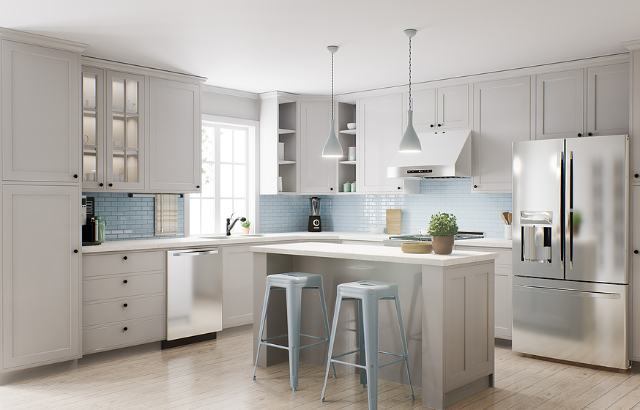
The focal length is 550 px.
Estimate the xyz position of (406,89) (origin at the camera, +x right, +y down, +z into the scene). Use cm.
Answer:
(89, -119, 564)

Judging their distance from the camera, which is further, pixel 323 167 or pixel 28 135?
pixel 323 167

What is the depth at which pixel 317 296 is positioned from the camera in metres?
4.21

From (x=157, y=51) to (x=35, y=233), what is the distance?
1.67 metres

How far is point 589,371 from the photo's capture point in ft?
13.5

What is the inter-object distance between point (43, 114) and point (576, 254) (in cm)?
412

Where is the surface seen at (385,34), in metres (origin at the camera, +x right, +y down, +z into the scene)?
(0.47, -1.22, 3.91)

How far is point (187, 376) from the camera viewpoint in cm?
396

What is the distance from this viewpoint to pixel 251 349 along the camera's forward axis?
185 inches

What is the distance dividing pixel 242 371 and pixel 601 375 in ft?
8.74

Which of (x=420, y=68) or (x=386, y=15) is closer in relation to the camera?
(x=386, y=15)

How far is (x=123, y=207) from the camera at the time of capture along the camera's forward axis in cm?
502

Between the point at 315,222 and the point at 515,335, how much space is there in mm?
2747

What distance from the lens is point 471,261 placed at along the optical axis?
3.40 metres

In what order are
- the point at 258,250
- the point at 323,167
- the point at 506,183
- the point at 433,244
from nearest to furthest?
the point at 433,244 → the point at 258,250 → the point at 506,183 → the point at 323,167

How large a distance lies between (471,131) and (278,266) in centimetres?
230

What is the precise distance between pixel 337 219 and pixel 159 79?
2.74 metres

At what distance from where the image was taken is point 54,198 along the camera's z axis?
13.1ft

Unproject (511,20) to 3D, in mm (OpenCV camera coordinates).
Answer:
(1268, -1224, 3618)

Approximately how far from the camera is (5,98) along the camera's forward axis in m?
3.78

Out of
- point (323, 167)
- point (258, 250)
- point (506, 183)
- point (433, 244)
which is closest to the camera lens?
point (433, 244)

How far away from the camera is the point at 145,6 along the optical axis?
3371 mm
